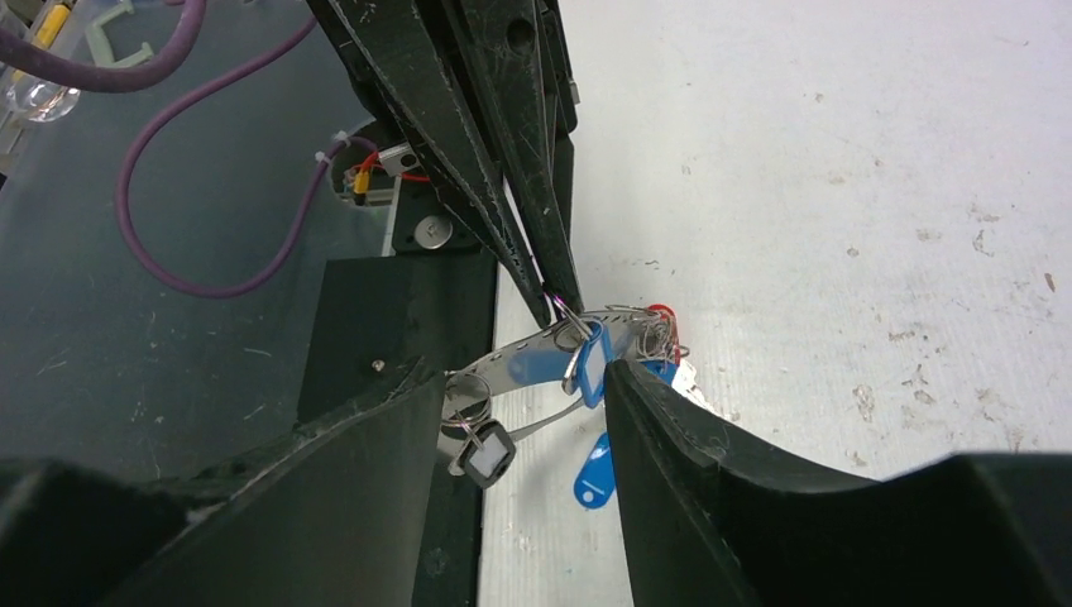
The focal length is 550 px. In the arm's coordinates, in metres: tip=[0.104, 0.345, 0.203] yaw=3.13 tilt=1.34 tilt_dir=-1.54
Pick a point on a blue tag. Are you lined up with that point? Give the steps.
Blue tag: at (593, 361)
Spot straight below the gripper: (583, 480)
Offset right in the image ≈ 0.018 m
Offset up in the image ≈ 0.010 m
Image right, in the arm's axes = (cos(yaw), sin(yaw)) = (cos(3.13), sin(3.13)) = (-1.000, 0.012)
Image up, in the arm's axes = (-sin(yaw), cos(yaw)) = (-0.012, -1.000)
Move = offset right × image right + offset up × image up = 0.018 × (-1.000, 0.012) + 0.010 × (-0.012, -1.000) = (-0.018, -0.010) m
Target = tip + move = (0.104, 0.345) + (-0.018, -0.010) = (0.086, 0.335) m
Length of the move = √((-0.018)² + (-0.010)²) = 0.021 m
Lined up (within 0.02 m)? 0.021 ≥ 0.02, so no
